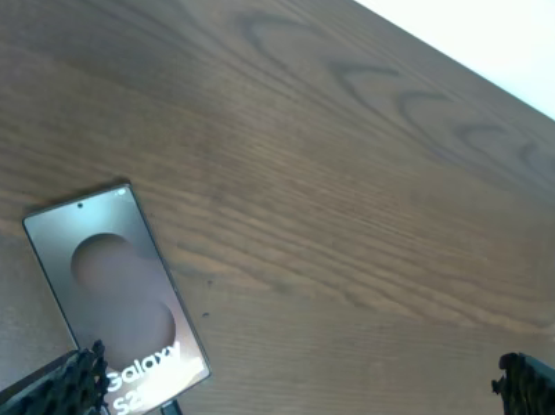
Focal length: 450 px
In the real world, the longest dimension of the phone is about 161 millimetres.
